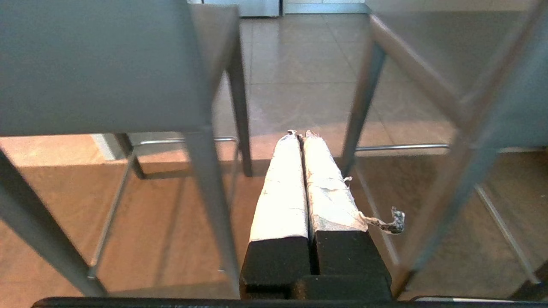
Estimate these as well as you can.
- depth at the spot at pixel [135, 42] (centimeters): 28
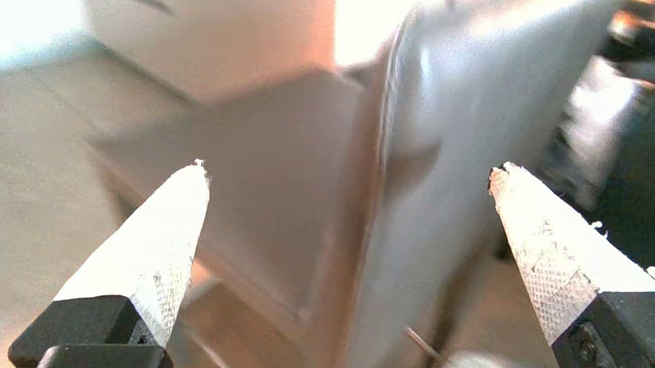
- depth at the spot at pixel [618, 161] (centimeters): 85
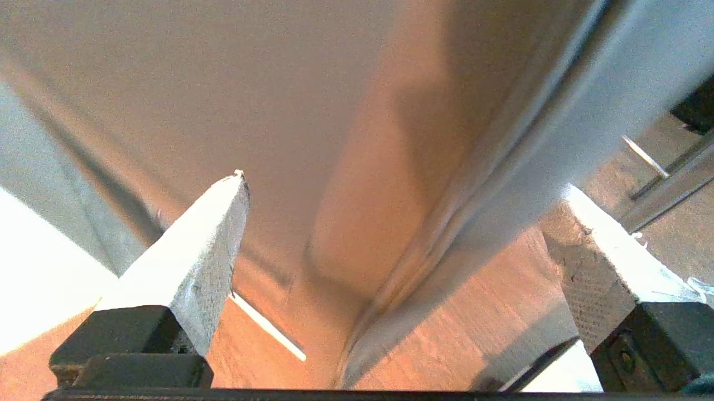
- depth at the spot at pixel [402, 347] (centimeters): 76
